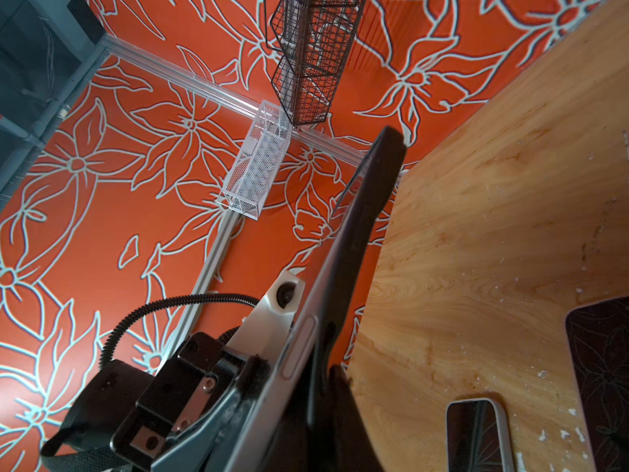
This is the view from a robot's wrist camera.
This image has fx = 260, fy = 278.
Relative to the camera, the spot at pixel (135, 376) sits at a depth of 0.226 m.
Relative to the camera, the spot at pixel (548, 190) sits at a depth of 0.284 m.
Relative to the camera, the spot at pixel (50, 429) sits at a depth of 0.611 m.
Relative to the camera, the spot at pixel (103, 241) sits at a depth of 0.690 m.
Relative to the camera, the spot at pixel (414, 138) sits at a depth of 0.674 m.
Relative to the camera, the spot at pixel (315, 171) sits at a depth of 0.818 m.
